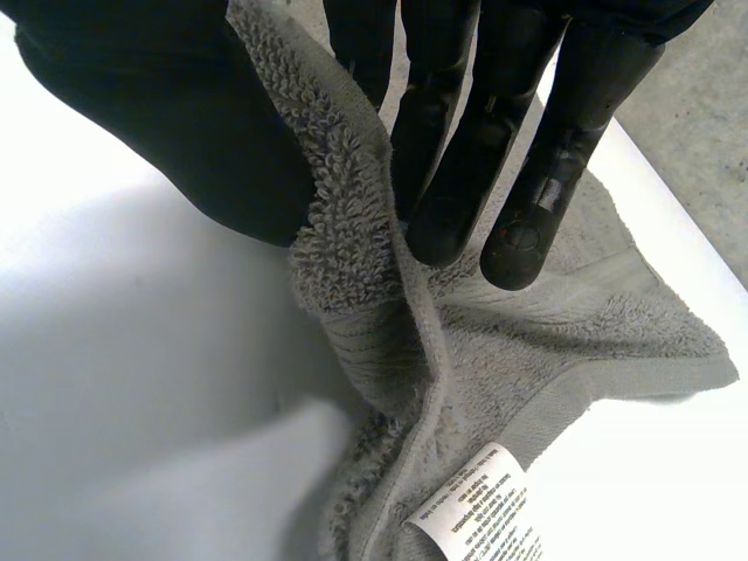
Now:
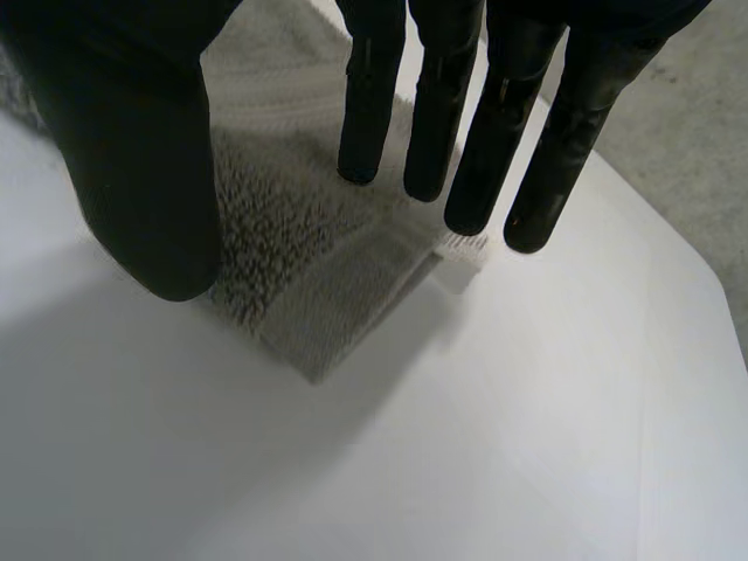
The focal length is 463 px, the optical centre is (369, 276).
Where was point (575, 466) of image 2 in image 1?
out of view
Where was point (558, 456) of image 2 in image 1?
out of view
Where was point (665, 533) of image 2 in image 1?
out of view
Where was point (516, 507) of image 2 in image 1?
out of view
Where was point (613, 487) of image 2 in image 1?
out of view
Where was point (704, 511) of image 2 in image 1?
out of view
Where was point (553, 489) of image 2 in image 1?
out of view
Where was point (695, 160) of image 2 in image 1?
out of view
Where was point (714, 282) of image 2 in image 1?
out of view
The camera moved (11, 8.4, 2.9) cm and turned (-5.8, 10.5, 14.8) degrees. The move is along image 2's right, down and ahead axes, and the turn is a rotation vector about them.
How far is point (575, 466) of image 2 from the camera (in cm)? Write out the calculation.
In image 1: out of view, so can't triangulate
Depth by eye ≈ 18.4 cm
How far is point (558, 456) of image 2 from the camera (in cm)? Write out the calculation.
In image 1: out of view, so can't triangulate
Depth by eye ≈ 18.1 cm
